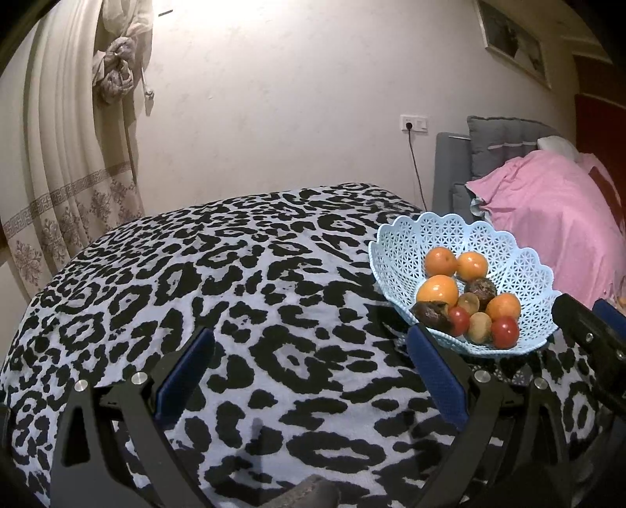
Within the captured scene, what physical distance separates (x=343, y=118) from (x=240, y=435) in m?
1.253

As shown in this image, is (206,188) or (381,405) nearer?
(381,405)

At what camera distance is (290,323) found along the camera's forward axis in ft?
0.711

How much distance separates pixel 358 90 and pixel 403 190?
61.8 cm

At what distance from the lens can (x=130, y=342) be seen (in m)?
0.189

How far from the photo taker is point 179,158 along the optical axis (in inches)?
39.78

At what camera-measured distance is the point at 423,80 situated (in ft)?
3.186

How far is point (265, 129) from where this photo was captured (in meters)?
1.026

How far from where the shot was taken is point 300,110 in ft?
3.296

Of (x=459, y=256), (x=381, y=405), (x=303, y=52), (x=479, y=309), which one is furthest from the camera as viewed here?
(x=303, y=52)

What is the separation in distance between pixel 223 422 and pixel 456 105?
5.573 ft

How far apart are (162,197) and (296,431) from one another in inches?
51.51

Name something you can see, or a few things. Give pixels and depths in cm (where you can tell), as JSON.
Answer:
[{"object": "curtain", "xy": [58, 156]}, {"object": "light blue lattice basket", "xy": [519, 269]}, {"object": "leopard-print table", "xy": [235, 282], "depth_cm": 27.1}]

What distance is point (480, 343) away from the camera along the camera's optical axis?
164 mm

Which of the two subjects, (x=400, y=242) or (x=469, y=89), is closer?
(x=400, y=242)

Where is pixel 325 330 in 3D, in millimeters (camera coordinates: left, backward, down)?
(-13, -207, 64)

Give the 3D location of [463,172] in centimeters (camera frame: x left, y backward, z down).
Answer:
(-88.5, -112.9, -49.3)

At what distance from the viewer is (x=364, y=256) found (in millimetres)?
302
